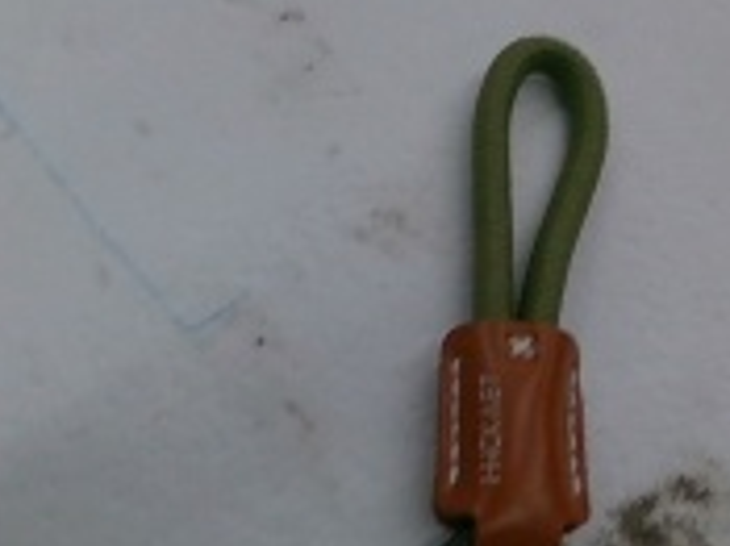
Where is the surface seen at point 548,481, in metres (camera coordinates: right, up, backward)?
(0.027, -0.032, -0.136)

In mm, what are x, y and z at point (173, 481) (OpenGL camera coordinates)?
(-31, -34, -144)

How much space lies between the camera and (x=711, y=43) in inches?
7.74

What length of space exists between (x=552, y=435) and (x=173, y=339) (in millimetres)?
66

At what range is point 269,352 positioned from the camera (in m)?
0.16

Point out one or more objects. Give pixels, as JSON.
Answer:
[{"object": "brown leather band", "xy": [511, 427]}]

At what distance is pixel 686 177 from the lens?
0.588 ft

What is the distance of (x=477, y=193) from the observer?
0.555 feet

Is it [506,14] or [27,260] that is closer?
[27,260]

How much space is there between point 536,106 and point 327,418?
0.08 metres

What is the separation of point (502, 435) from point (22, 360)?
8.2 centimetres

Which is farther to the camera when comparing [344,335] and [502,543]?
[344,335]

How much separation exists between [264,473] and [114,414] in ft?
0.09

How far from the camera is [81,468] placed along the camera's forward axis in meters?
0.14

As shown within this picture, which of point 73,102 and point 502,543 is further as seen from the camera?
point 73,102

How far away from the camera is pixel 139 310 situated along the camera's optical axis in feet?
0.52

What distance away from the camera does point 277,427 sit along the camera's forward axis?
0.15 metres

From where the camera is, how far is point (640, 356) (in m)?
0.16
